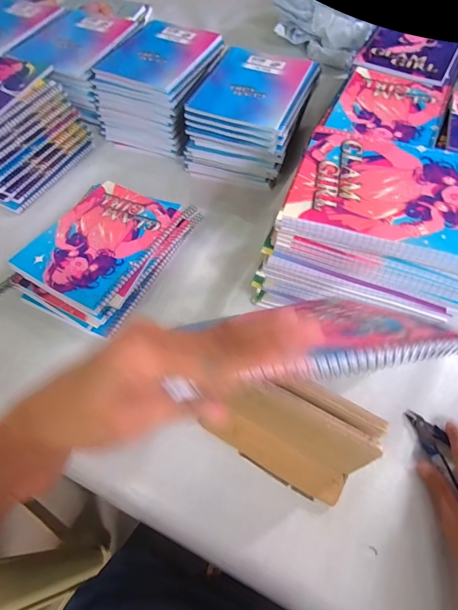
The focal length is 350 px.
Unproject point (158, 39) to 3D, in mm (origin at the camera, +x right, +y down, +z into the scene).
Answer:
(-129, -486, 648)

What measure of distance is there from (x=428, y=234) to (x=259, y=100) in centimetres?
37.4

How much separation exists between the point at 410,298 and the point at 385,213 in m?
0.09

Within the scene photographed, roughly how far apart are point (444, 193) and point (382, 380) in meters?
0.22

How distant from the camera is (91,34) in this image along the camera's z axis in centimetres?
68.2

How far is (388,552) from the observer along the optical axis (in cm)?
33.9

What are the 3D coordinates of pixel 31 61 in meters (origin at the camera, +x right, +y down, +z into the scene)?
(-0.343, -0.423, 0.614)

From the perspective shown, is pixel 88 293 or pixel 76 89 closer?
pixel 88 293

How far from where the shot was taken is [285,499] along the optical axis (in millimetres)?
363

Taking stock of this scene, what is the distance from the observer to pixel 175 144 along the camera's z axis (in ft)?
2.07

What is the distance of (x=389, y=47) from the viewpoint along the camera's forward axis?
61.3 cm

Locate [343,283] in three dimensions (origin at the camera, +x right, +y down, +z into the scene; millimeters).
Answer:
(121, -23, 375)

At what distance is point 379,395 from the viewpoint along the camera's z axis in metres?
0.42

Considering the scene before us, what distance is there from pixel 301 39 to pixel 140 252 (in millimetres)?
716

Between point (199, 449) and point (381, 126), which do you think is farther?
point (381, 126)

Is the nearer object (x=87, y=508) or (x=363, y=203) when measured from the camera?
(x=363, y=203)

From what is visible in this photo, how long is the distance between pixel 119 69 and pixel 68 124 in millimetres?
130

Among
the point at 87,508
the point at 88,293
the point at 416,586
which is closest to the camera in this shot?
the point at 416,586

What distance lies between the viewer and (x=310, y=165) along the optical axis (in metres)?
0.37

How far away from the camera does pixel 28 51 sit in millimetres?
641

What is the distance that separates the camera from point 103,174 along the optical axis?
0.65m

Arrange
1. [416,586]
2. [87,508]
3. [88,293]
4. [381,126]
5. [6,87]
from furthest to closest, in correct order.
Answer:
[87,508] → [6,87] → [381,126] → [88,293] → [416,586]

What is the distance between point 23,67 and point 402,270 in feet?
2.23
